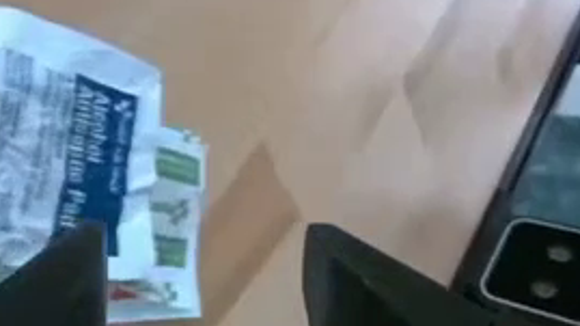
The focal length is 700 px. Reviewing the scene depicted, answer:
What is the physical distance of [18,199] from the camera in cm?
12.7

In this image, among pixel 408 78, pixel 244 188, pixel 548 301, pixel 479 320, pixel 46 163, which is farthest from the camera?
pixel 548 301

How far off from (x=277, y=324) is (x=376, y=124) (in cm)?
7.8

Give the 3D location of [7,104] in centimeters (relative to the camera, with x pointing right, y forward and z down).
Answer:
(-5.2, 12.2, -1.1)

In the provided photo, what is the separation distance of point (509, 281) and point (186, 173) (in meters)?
0.176

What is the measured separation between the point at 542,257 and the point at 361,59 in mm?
123

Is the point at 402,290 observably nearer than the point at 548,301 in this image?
Yes

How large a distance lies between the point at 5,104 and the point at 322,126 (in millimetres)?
116

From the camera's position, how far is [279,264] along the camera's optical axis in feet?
0.688

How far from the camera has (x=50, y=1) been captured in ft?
0.441

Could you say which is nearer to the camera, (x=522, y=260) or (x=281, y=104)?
(x=281, y=104)

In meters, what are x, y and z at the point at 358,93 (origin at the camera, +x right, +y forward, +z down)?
(0.021, 0.236, -0.023)

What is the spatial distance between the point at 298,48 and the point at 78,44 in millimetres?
82

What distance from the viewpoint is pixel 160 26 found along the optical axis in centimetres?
16.1

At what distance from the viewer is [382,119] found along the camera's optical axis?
25.0 centimetres

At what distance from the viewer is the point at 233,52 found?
183 mm

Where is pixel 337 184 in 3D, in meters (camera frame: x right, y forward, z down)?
(0.014, 0.231, 0.007)

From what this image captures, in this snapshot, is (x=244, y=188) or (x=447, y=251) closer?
(x=244, y=188)

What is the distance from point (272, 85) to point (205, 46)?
0.029m

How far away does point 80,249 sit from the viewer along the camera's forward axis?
87 mm

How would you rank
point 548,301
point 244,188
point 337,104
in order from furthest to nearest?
1. point 548,301
2. point 337,104
3. point 244,188

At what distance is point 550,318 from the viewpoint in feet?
0.944

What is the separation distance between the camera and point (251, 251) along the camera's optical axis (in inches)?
7.80
